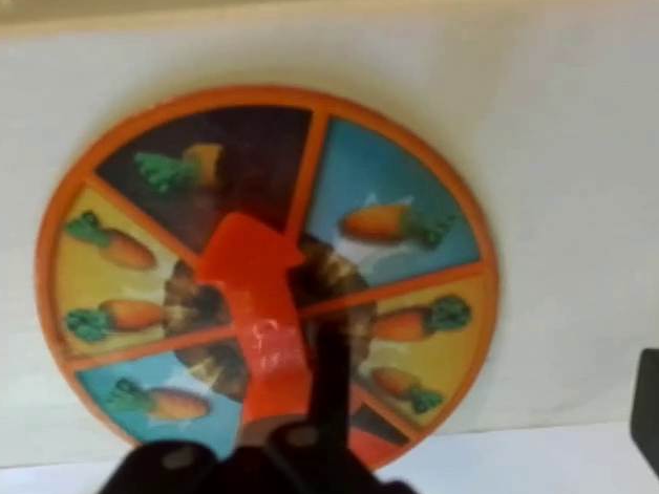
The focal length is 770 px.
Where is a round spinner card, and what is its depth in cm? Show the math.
Location: (281, 160)
Endpoints: (38, 255), (495, 290)
Size in the image = sqrt((495 - 38)**2 + (290 - 255)**2) = 458 px
Physical size ~ 9.4 cm
Depth = focal length * physical size / size in the image = 770 * 9.4 / 458 = 15.8 cm
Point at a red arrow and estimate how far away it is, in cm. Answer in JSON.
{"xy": [248, 257], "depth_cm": 15.2}
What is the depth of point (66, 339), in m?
0.165
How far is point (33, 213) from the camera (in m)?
0.151
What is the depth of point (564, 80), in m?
0.141
